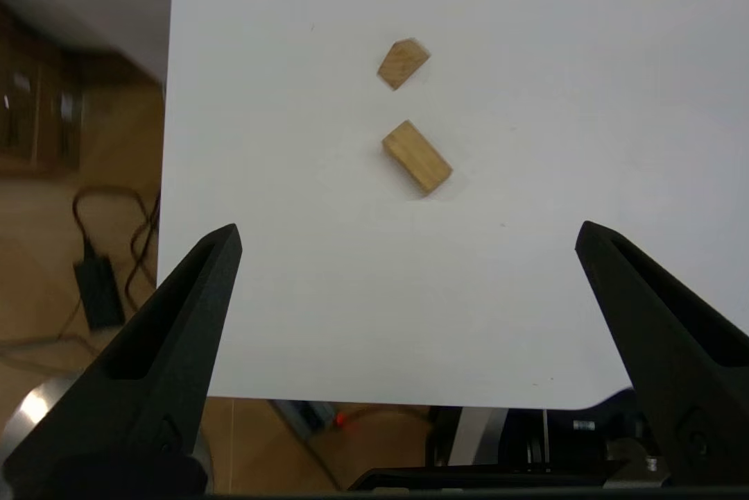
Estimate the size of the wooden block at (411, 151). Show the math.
Actual size ≈ 6.1 cm
Opposite edges: (392, 130), (440, 183)
Size in the image = √((440 − 392)² + (183 − 130)²) = 72 px
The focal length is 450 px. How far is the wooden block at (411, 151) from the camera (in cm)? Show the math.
Distance from the camera = focal length × actual size ÷ size in the image = 450 × 6.1 ÷ 72 = 38.1 cm
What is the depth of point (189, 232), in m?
0.415
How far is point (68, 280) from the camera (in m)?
1.143
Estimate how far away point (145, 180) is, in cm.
114.7
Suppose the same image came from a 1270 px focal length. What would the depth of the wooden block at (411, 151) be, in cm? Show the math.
Distance from the camera = focal length × actual size ÷ size in the image = 1270 × 6.1 ÷ 72 = 107.6 cm
